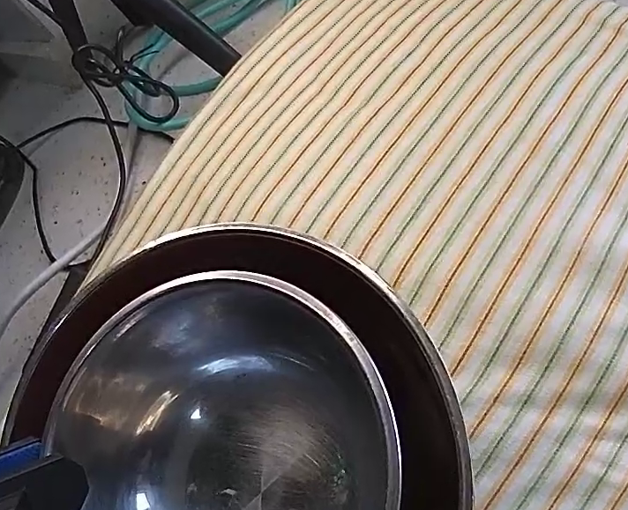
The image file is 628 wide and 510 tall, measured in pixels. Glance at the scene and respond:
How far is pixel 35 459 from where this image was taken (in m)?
0.130

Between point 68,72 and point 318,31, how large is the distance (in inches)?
9.35

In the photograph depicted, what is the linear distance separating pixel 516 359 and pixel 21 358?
28.6cm

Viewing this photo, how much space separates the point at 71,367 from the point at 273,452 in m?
0.068

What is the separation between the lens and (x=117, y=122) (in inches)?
14.64

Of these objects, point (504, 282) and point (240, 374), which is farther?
point (504, 282)

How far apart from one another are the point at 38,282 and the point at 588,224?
10.96 inches

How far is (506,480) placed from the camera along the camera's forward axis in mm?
160

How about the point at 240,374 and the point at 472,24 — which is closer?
the point at 240,374

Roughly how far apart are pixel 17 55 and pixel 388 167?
40.0 centimetres

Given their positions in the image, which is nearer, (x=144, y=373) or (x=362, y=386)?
(x=362, y=386)

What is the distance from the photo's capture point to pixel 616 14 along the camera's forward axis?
24.0cm

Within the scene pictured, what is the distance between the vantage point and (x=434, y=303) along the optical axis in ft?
0.643

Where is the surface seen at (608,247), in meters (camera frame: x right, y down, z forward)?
(0.107, -0.008, 0.182)

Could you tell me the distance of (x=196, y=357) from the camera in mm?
158

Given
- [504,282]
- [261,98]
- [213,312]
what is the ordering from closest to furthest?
1. [213,312]
2. [504,282]
3. [261,98]

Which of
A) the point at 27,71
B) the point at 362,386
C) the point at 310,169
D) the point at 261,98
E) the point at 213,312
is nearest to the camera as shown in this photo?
the point at 362,386

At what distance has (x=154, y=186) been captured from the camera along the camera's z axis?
10.70 inches

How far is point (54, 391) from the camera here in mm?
156

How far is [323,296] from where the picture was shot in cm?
13.7

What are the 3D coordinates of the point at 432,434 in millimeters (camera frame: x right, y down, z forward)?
(26, 39, 112)

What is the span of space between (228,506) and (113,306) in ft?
0.230

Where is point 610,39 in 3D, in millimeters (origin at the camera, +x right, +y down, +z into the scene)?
(143, -120, 234)
